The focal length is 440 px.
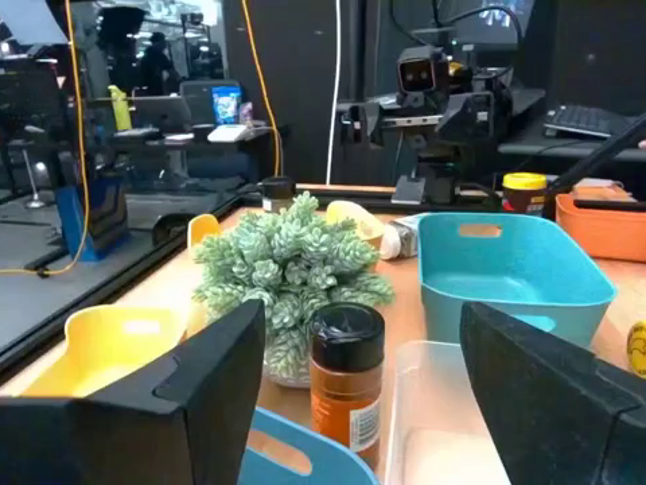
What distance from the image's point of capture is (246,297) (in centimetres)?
29.1

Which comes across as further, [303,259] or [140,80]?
[140,80]

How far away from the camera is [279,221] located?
31.5cm

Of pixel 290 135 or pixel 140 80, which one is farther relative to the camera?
pixel 140 80

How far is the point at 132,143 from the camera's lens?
2.276 metres

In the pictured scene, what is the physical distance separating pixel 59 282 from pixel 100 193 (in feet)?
2.176

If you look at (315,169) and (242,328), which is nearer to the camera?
(242,328)

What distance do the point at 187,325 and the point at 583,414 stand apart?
0.319m

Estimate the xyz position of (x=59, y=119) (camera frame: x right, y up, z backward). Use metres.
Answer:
(-1.350, 0.631, -2.193)

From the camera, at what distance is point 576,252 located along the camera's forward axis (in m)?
0.398

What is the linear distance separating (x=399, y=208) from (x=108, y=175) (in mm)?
2731

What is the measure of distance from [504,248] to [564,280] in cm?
9.4

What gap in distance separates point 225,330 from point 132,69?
11.510 ft

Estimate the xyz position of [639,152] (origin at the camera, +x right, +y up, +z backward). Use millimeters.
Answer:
(656, 185, -912)

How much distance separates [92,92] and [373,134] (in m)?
2.702

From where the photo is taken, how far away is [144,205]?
3702 mm

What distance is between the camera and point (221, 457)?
74mm

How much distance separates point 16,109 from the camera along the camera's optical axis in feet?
7.181

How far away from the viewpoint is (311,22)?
8.095 feet

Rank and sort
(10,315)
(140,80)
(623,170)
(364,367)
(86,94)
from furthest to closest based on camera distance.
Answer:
(140,80) → (86,94) → (10,315) → (623,170) → (364,367)

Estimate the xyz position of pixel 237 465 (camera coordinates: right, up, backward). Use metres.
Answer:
(-0.017, -0.044, -0.084)

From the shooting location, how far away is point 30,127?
2231 millimetres

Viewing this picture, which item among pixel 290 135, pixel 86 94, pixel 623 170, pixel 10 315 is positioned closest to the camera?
pixel 623 170
